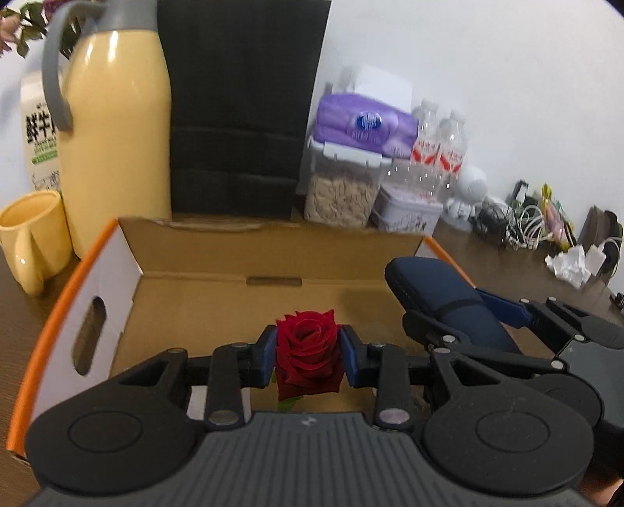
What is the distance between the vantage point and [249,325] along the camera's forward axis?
0.253 metres

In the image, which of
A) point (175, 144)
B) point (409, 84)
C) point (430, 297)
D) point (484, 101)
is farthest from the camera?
point (484, 101)

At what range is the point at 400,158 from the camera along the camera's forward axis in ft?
1.205

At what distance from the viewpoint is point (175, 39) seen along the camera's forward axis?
10.56 inches

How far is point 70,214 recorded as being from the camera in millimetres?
235

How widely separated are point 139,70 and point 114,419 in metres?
0.286

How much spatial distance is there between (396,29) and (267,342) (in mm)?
526

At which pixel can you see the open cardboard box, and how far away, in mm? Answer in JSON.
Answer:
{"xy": [218, 250], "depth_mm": 272}

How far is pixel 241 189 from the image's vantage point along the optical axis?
39.9cm

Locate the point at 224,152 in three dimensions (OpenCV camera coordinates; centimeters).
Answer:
(-11.7, -14.9, 36.8)

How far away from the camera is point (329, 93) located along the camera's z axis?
0.430m

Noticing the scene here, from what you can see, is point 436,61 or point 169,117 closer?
point 169,117

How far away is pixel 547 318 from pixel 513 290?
1.000 feet

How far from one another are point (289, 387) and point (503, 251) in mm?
567

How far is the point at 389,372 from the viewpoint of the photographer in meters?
0.082

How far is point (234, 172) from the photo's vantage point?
38.5cm

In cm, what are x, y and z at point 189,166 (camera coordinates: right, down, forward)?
(-16.9, -13.3, 37.1)

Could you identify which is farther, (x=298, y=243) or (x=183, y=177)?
(x=183, y=177)
